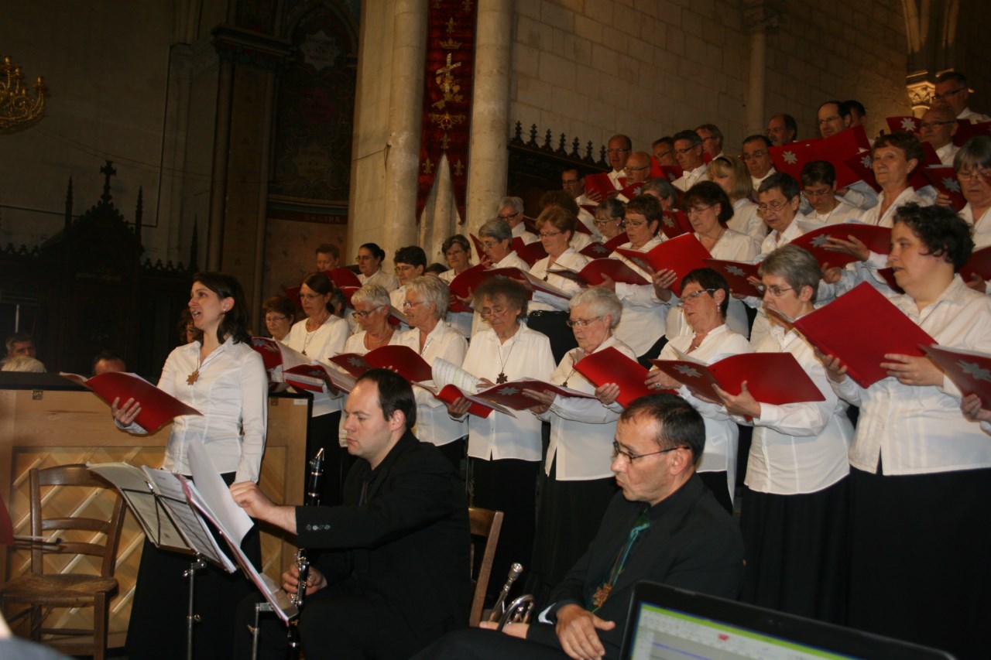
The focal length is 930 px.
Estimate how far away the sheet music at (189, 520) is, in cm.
288.1
